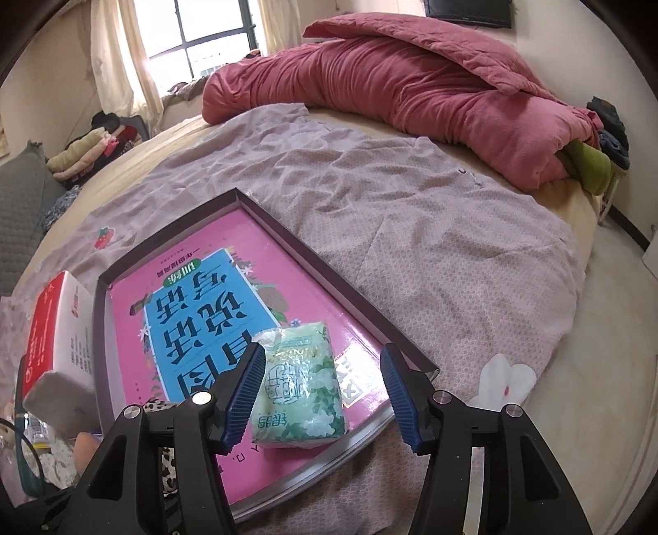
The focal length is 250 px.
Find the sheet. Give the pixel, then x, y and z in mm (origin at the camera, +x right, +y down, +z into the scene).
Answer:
(432,231), at (106, -50, 232)

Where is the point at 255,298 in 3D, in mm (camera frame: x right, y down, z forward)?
(-61, 14, 216)

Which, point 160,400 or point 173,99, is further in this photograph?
point 173,99

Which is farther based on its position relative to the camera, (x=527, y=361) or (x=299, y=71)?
(x=299, y=71)

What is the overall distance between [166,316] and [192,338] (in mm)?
48

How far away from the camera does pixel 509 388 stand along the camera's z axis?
0.144 metres

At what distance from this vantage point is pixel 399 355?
0.335ft

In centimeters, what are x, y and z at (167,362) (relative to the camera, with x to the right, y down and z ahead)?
(-13.7, 7.0, 18.2)

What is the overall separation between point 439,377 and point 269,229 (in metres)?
0.213

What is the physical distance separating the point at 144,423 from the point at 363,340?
0.151 metres

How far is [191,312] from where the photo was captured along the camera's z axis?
0.214m

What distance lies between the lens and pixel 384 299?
0.193m

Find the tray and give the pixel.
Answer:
[329,264]

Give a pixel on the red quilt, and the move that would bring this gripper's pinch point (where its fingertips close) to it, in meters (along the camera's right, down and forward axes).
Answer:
(432, 91), offset (0.195, -0.384, 0.206)

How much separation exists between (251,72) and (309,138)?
2.048 ft

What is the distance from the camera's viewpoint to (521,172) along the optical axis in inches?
10.33

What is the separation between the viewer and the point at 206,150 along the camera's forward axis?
0.522 metres

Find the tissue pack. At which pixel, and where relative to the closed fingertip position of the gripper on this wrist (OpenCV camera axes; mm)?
[304, 391], offset (-12, 23, 0)

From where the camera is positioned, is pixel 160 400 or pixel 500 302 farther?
pixel 500 302

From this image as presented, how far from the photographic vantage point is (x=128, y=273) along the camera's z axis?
10.04 inches

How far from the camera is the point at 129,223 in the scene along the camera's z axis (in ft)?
1.227
